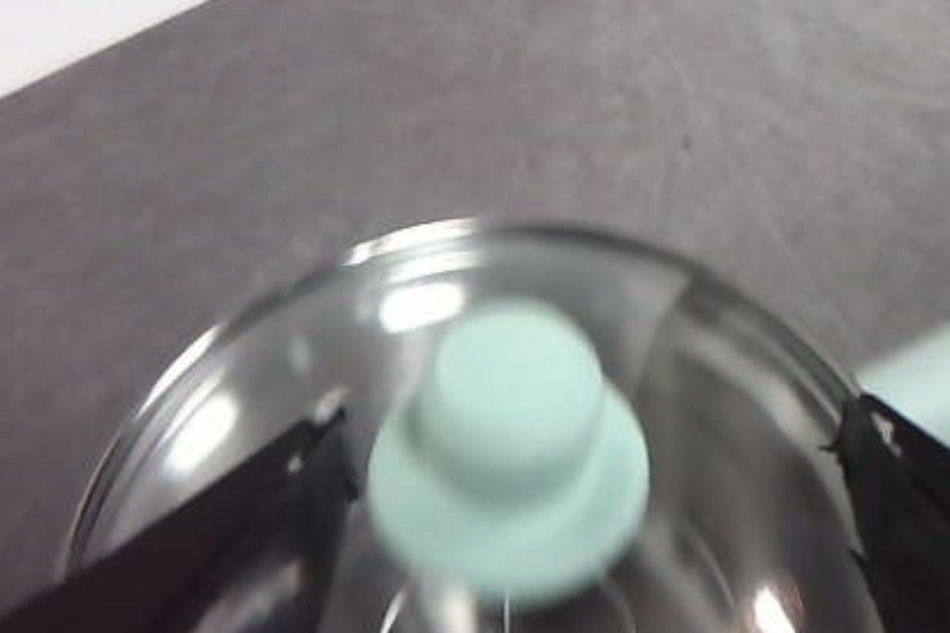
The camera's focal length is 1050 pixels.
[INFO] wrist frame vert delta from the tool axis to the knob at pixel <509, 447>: down: 29 millimetres
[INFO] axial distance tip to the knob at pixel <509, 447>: 39 millimetres
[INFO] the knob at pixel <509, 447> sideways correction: left: 16 millimetres
